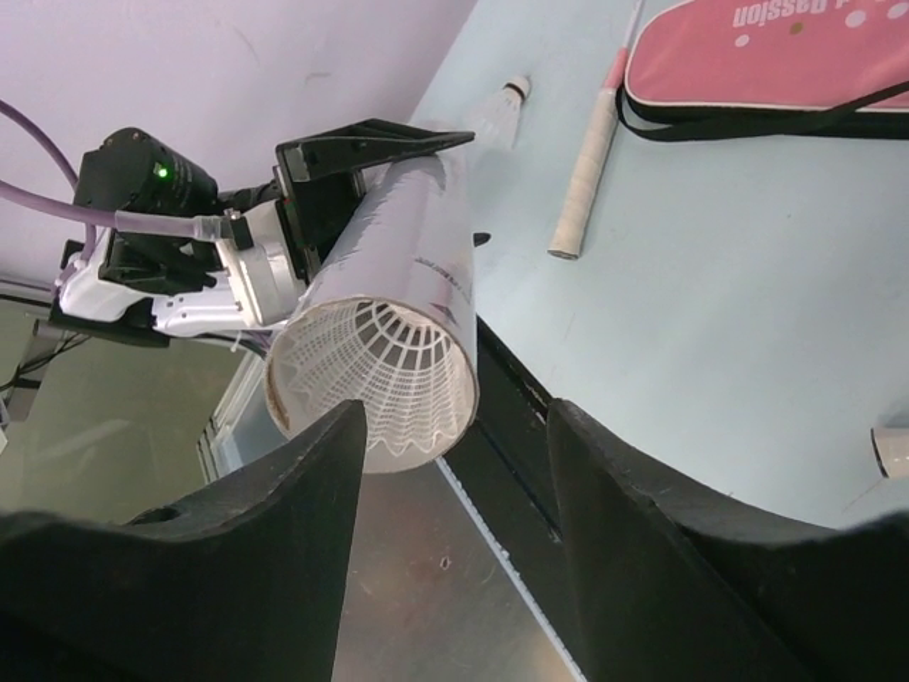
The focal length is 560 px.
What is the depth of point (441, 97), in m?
0.739
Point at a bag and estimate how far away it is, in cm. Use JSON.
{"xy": [720, 70], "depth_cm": 45.2}
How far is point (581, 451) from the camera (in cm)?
10.5
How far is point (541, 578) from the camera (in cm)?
49.5
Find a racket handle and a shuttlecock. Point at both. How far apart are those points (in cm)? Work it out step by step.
Racket handle: pixel (601, 128), depth ≈ 52.3 cm
Shuttlecock: pixel (493, 120), depth ≈ 63.4 cm
Gap in the image plane ≈ 10.9 cm
Depth gap = 63.4 − 52.3 = 11.1 cm
Total distance = √(gap in the image plane² + depth gap²) = √(10.9² + 11.1²) = 15.6 cm
